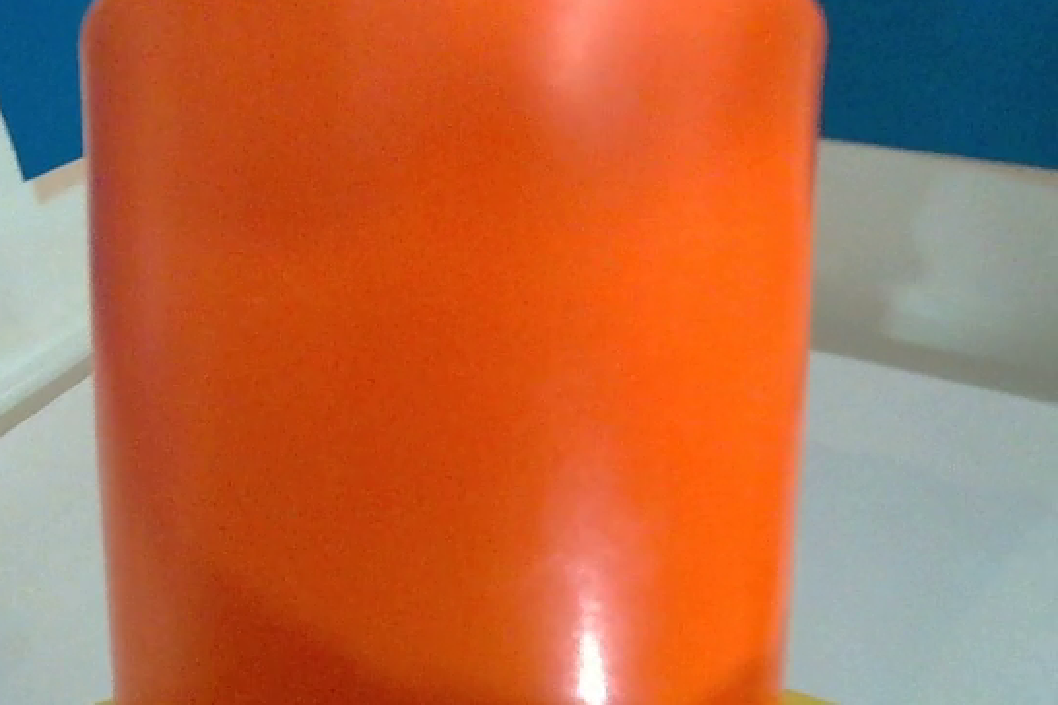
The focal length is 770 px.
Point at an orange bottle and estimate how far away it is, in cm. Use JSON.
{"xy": [451, 230], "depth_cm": 4.5}
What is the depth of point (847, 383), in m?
0.50
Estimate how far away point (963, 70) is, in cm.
45.6
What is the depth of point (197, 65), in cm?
4.6
